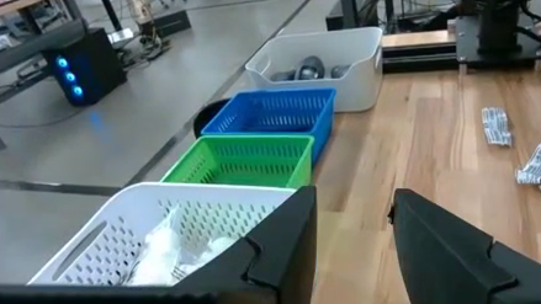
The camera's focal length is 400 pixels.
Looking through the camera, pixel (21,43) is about 129.3 in away.
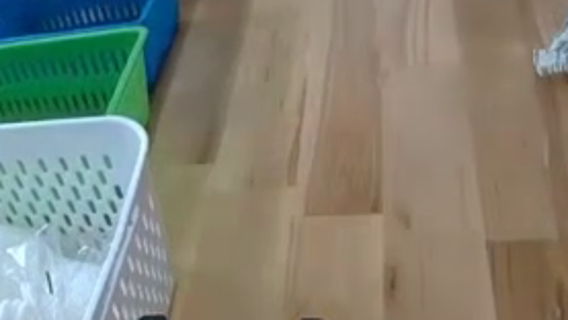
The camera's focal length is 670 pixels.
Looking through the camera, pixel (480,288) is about 11.5 in away.
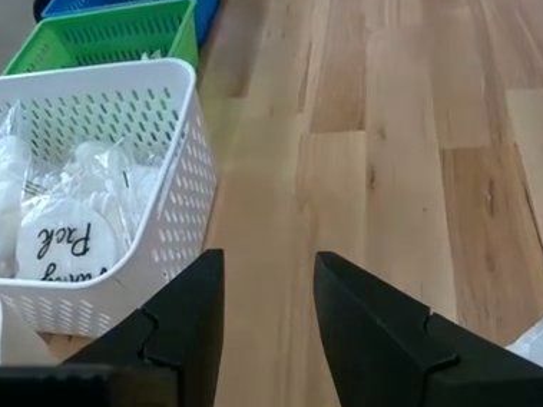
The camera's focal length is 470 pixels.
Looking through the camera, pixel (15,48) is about 92.8 in away.
